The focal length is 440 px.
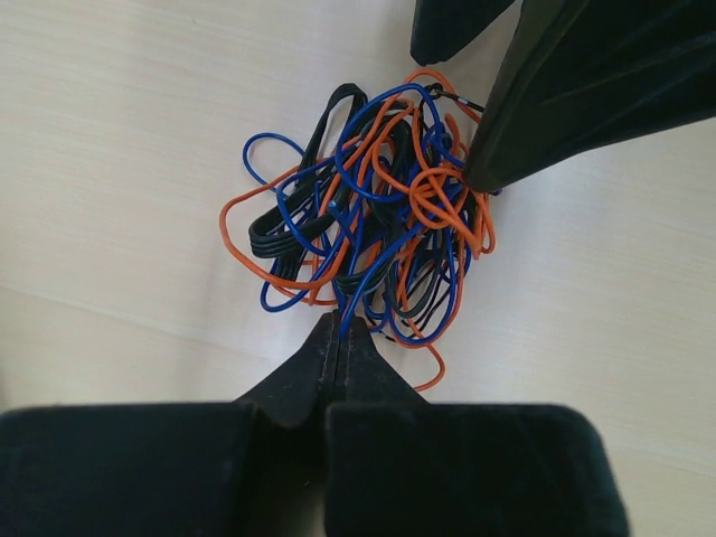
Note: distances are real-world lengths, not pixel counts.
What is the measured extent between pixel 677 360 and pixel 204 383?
209mm

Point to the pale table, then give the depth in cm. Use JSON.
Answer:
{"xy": [124, 134], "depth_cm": 19.2}

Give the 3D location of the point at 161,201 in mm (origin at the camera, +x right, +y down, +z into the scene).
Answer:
(-88, -32, 193)

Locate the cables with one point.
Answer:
(369, 235)

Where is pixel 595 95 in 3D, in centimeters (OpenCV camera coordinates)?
(5.3, -4.1, 9.8)

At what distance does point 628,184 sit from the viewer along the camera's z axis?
18.4 cm

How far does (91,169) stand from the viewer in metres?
0.193

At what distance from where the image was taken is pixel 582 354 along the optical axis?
0.623 ft

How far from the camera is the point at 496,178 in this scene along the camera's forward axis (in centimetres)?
12.0

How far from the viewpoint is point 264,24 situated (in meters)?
0.186

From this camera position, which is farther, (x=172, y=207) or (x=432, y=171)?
(x=172, y=207)

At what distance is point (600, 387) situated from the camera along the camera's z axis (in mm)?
190

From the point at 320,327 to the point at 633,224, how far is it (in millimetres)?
145

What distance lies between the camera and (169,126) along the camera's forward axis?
191mm

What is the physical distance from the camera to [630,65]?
9.2cm

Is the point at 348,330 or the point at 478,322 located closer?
the point at 348,330

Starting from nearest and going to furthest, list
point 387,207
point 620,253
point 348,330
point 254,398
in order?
point 254,398 → point 348,330 → point 387,207 → point 620,253

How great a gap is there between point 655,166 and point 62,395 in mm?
283

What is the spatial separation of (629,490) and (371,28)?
0.231m
